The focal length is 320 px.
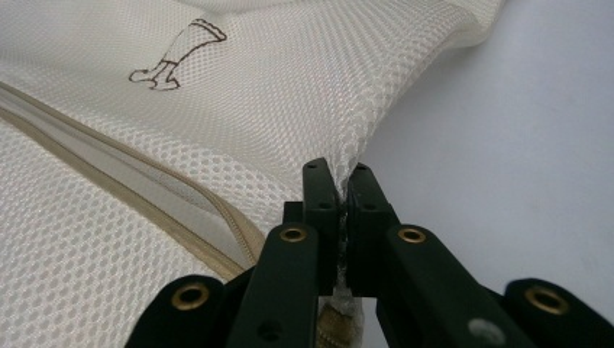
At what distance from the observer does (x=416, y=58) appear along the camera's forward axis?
139mm

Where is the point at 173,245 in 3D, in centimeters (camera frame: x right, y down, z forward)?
(-5.3, 2.9, 12.6)

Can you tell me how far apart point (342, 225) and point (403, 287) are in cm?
3.1

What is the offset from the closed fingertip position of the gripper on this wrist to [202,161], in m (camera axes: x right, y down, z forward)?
(-0.053, -0.012, 0.022)

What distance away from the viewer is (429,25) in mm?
163

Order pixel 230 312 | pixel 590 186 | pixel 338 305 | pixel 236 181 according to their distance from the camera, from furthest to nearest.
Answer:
pixel 590 186 → pixel 236 181 → pixel 338 305 → pixel 230 312

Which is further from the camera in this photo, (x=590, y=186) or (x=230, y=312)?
(x=590, y=186)

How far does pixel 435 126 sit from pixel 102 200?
0.19 m

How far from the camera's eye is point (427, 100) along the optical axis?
21.5 cm

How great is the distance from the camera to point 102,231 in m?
0.14

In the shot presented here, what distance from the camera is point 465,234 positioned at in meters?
0.16

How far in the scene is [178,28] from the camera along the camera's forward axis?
0.28m

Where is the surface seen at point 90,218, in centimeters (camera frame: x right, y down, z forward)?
(-9.9, 2.0, 14.3)

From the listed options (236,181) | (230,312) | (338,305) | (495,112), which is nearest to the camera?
(230,312)

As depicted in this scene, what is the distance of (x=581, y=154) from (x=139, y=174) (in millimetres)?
241

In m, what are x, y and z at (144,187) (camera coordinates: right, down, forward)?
(-0.079, 0.007, 0.152)

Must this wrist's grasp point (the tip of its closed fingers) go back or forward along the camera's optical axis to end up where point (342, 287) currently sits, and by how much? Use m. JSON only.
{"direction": "back", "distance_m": 0.027}

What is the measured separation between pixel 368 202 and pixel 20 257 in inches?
5.83

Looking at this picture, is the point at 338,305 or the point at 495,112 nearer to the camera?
the point at 338,305

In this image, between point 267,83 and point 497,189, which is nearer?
point 497,189

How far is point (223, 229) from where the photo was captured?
125mm

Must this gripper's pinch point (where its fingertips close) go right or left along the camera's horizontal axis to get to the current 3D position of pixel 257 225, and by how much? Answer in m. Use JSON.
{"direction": "left", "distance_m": 0.027}

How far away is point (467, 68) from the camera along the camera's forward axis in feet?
0.75

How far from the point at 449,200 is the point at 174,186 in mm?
141

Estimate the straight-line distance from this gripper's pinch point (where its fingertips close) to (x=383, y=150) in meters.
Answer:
0.10

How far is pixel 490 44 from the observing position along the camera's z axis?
0.789 feet
